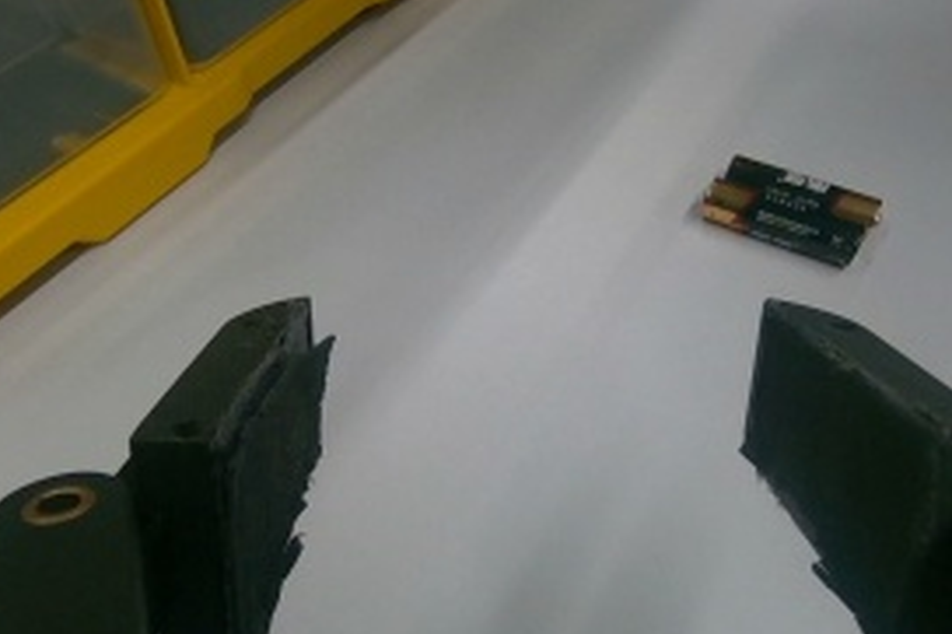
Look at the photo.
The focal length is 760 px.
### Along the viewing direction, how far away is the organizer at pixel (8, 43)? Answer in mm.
214 mm

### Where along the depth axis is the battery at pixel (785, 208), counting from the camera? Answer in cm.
25 cm

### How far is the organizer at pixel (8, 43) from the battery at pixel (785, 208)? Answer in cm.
24 cm

